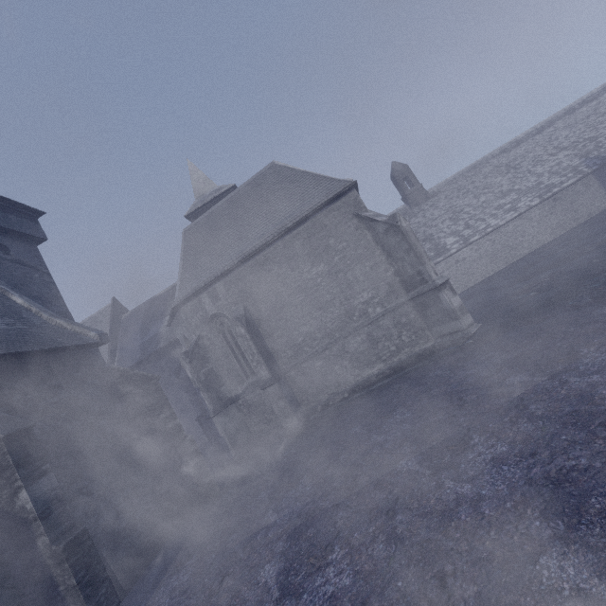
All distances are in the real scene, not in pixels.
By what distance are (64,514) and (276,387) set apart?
23.8 ft

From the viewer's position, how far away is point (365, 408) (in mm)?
10891

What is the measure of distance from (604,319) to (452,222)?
19.4m

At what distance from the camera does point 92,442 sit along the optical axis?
9.12 meters

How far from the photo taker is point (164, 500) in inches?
406

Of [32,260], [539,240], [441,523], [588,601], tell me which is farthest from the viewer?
[539,240]

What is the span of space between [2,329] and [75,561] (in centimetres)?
695

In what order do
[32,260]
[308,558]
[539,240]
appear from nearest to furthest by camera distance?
[308,558] → [32,260] → [539,240]

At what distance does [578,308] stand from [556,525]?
773 cm

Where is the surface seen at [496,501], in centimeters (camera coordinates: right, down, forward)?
(279, 286, 436)

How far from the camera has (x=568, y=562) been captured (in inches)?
126

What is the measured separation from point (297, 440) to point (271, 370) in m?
2.94

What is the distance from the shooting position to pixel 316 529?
19.7 feet

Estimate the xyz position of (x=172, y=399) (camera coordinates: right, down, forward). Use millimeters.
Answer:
(-8513, 6284, 19812)

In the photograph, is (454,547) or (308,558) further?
(308,558)

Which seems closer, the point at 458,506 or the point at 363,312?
the point at 458,506

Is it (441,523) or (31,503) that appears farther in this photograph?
(31,503)

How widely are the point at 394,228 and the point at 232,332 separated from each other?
862 cm

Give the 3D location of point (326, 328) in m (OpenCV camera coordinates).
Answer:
(1.01, 1.09, 13.14)

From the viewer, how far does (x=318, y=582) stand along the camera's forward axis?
476 centimetres

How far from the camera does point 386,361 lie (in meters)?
12.5

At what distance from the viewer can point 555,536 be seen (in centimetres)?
350

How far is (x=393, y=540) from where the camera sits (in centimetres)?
473
